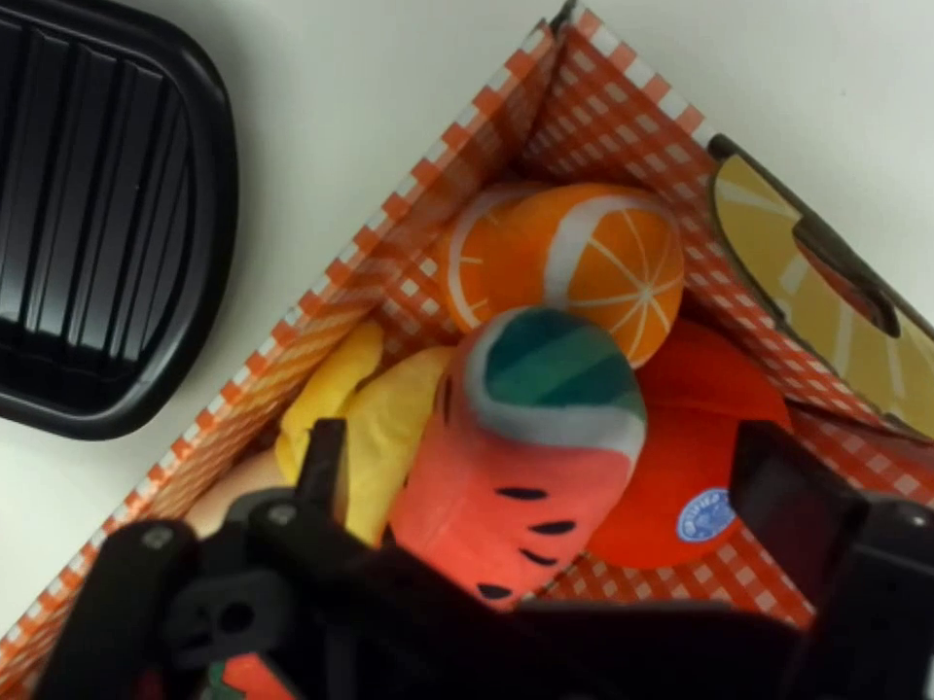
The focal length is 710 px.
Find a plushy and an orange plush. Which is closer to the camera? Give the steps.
Plushy: at (536, 429), depth ≈ 13.9 cm
Orange plush: at (709, 392), depth ≈ 20.1 cm
Depths: 13.9 < 20.1
Closer to the camera: plushy
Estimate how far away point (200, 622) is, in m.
0.11
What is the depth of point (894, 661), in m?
0.08
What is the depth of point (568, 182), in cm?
23.1
